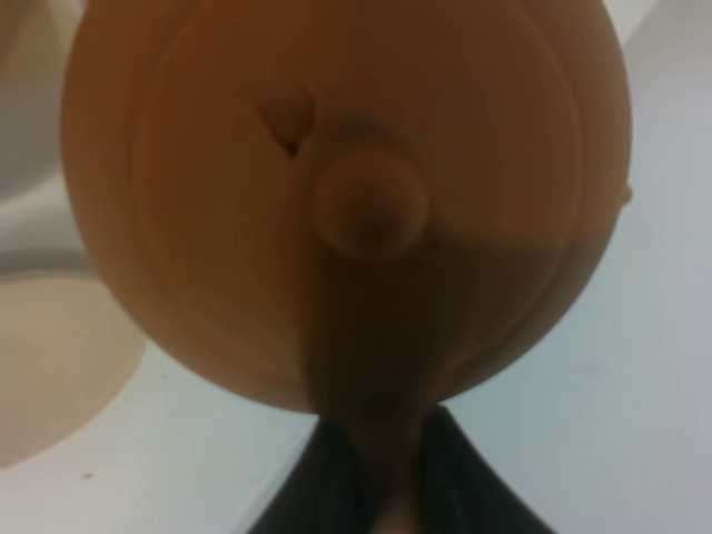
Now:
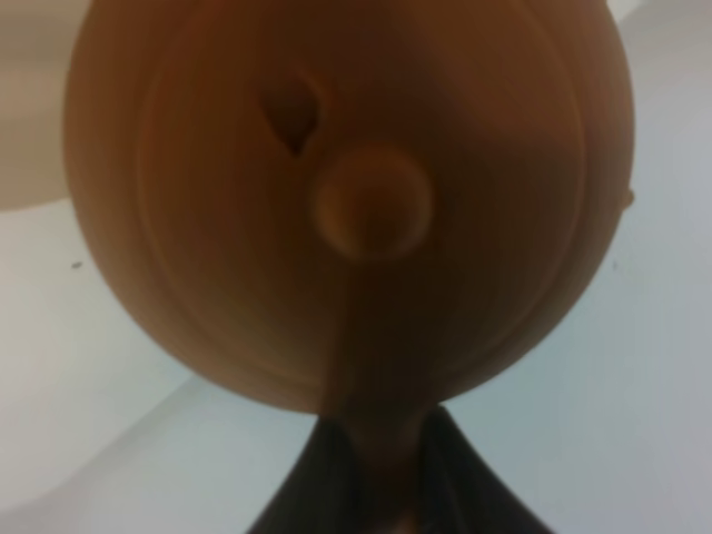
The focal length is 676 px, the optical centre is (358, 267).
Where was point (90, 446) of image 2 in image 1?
out of view
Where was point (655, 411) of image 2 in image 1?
[661, 483]
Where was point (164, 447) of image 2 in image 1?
out of view
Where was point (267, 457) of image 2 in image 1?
out of view
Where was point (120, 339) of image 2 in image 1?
[143, 513]
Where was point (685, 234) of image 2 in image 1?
[641, 310]
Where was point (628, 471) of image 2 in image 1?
out of view
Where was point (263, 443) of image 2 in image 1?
out of view
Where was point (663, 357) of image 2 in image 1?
[654, 429]
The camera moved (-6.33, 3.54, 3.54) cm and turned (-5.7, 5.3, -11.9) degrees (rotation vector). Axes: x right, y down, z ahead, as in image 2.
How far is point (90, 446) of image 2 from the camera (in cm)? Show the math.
In image 1: out of view, so can't triangulate
Depth by eye: about 46.1 cm
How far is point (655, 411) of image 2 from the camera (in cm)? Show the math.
In image 1: (661, 483)
Lens distortion: small
Without the rotation = (661, 483) rotated by (5.7, -5.3, 11.9) degrees = (541, 453)
Disparity in x = 541 - 655 = -114 px
Pixels from centre = 541 - 358 = 183 px
Depth = (focal length * move right - pixels from centre * move ahead) / disparity = (676 * (-6.33) - 183 * 3.54) / (-114) = (-4279.08 - 647.82) / (-114) = -4926.9 / (-114) = 43.2 cm
